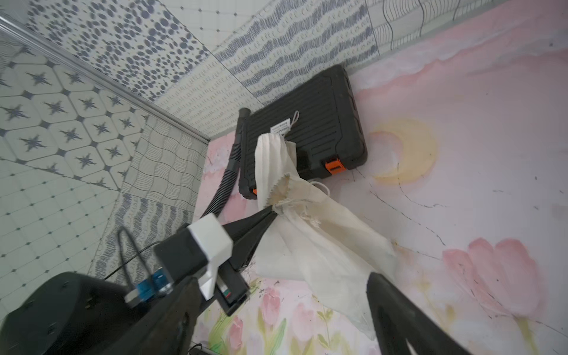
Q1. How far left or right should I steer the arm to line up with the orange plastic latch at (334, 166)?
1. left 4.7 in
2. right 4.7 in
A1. 2. right 4.7 in

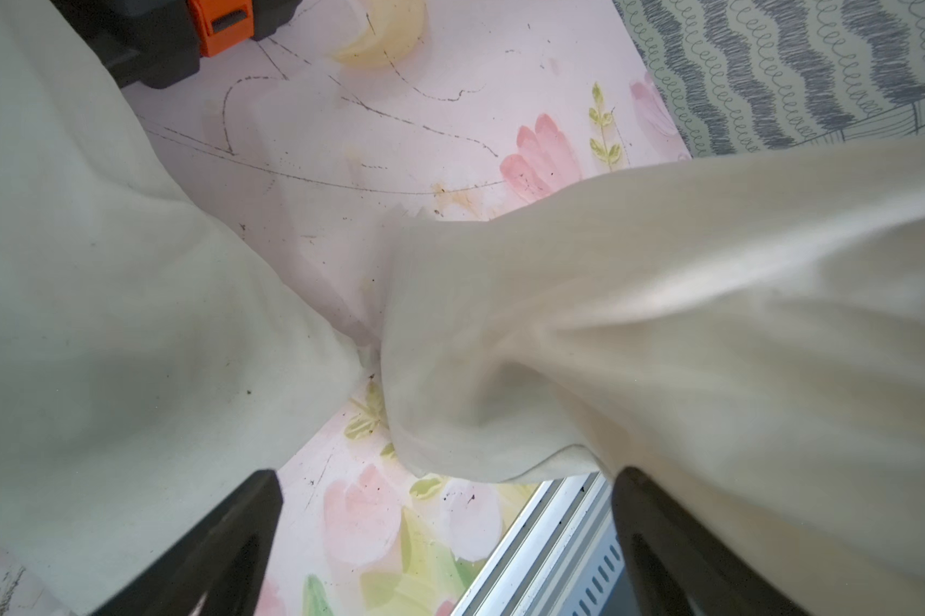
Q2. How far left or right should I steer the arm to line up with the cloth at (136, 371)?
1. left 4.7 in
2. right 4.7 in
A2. 1. left 4.7 in

